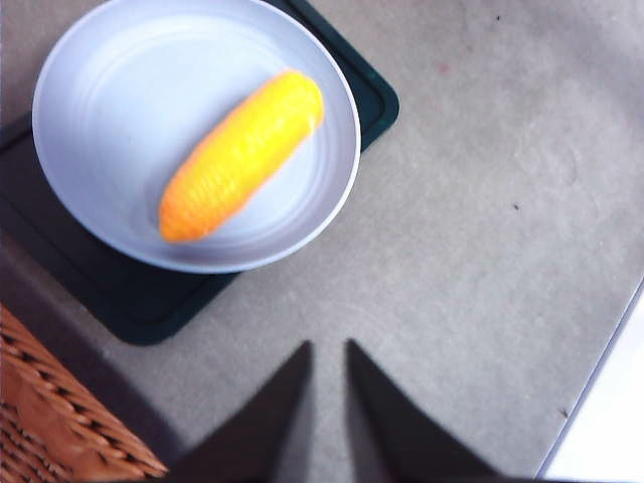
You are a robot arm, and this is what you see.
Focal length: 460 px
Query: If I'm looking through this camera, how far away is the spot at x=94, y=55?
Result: Estimated at 30.4 centimeters.
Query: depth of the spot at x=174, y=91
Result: Its depth is about 32.0 centimeters.
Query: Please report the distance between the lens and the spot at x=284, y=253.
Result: Close to 29.3 centimeters.
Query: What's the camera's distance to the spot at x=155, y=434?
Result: Somewhere near 27.3 centimeters.
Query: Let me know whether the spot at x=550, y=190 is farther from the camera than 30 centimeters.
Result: Yes.
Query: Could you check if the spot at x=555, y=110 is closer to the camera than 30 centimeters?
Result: No.
